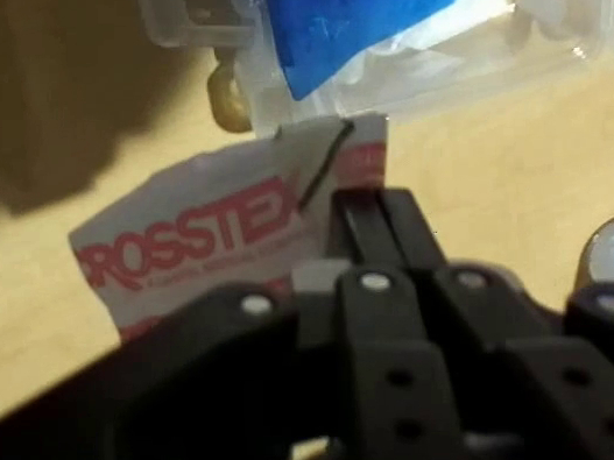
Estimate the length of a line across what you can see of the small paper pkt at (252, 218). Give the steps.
Physical span ≈ 6.7 cm
Edge pixels: (82, 272), (384, 177)
Apparent span = √((384 − 82)² + (272 − 177)²) = 317 px
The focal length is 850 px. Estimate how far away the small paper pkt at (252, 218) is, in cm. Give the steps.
Distance = focal length × physical span ÷ apparent span = 850 × 6.7 ÷ 317 = 18.0 cm
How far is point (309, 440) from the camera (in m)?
0.127
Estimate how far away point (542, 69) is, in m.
0.418
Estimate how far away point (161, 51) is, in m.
0.417
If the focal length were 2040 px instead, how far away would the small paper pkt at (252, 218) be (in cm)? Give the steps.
Distance = focal length × physical span ÷ apparent span = 2040 × 6.7 ÷ 317 = 43.1 cm
